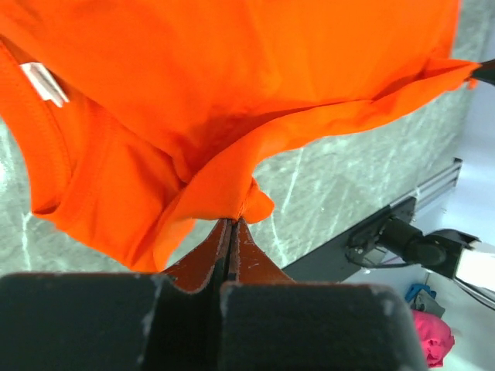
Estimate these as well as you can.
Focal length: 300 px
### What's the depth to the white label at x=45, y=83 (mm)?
203 millimetres

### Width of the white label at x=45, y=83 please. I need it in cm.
1.5 centimetres

